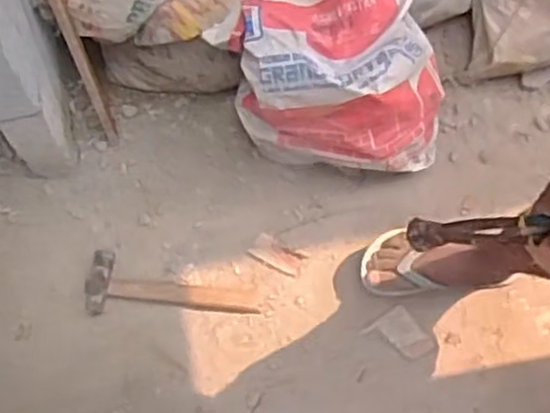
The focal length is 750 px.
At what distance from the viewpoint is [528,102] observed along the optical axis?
1.38 m

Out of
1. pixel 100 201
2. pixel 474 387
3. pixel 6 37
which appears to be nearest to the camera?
pixel 6 37

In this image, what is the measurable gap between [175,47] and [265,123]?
0.21 metres

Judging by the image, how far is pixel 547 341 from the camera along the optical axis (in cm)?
122.2

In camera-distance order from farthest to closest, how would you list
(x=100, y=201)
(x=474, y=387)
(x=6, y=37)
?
(x=100, y=201) → (x=474, y=387) → (x=6, y=37)

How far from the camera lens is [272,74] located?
1143 millimetres

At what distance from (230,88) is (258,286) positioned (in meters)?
0.39

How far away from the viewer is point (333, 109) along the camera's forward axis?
115.7cm

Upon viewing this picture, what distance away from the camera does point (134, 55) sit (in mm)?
1383

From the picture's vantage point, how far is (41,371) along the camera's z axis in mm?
1263

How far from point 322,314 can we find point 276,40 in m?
0.46

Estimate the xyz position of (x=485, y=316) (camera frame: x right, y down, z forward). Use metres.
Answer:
(0.349, 0.183, 1.243)

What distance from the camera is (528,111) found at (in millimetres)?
1377

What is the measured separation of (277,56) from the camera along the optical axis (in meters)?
1.13

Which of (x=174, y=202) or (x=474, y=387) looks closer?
(x=474, y=387)

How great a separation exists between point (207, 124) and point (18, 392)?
570 mm

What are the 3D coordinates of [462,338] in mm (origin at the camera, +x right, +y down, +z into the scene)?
(306, 215, 1222)

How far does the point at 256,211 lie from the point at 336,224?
144mm

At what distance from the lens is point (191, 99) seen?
4.610 ft

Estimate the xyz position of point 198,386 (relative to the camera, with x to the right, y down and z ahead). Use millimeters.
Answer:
(-123, 292, 1214)

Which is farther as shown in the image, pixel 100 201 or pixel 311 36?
pixel 100 201

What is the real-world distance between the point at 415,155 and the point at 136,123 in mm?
516

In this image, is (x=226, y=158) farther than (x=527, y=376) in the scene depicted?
Yes
